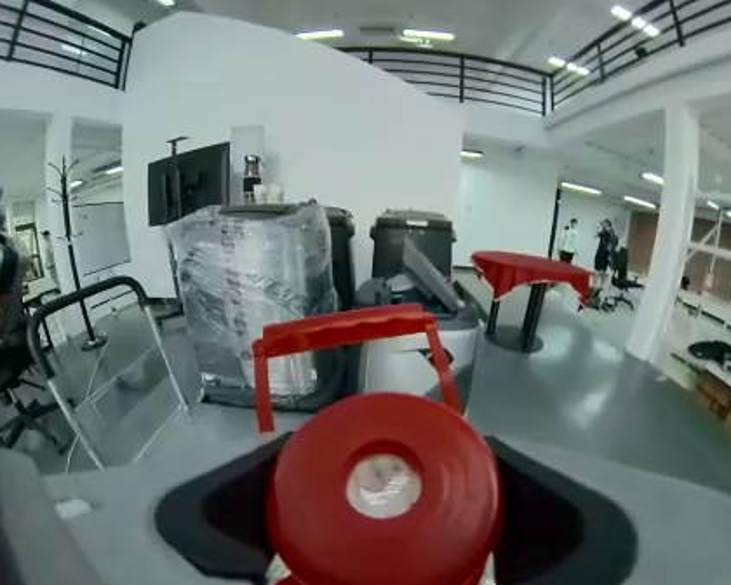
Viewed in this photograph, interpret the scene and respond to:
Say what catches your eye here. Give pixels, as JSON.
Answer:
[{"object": "red carry handle", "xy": [347, 329]}, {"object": "red cap", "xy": [382, 505]}]

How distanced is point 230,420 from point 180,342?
1524 millimetres

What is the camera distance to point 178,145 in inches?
94.91

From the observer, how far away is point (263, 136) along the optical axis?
199.8 cm

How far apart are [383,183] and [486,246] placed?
341.8 centimetres

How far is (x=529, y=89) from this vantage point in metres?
3.18

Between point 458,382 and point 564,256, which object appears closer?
point 458,382

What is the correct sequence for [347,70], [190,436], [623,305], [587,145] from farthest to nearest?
[623,305]
[587,145]
[347,70]
[190,436]

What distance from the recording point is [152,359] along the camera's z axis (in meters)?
0.91

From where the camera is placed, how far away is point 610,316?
3.44 metres

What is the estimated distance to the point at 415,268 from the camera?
95.7 centimetres

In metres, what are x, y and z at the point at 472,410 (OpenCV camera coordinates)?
(0.610, 0.675, 1.351)

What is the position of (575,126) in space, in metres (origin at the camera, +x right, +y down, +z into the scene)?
(2.679, -2.256, 2.549)

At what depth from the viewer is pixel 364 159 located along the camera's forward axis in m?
2.34

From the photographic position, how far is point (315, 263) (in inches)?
44.86

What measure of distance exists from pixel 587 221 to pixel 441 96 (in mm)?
4581

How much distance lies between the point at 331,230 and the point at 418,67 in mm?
3592

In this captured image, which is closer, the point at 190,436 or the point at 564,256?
the point at 190,436
